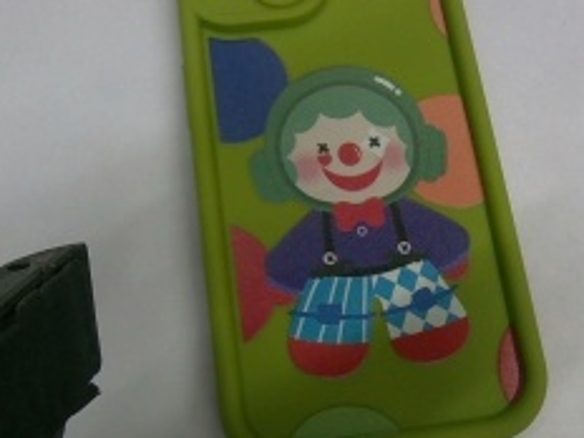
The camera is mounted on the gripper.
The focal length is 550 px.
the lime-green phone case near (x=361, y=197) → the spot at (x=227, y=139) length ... 3.6 centimeters
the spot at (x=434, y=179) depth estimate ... 13.5 centimeters
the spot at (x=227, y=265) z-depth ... 13.0 centimeters
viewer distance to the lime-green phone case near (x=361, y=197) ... 13.4 centimeters
